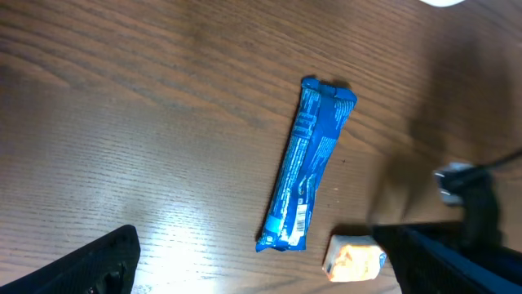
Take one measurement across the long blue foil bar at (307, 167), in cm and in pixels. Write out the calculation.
True size ~ 18.9 cm
Edge pixels: (284, 250), (331, 86)
Size in pixels = sqrt((331 - 284)**2 + (250 - 86)**2) = 171 px
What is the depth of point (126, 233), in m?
0.09
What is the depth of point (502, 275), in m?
0.21
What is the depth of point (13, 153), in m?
0.23
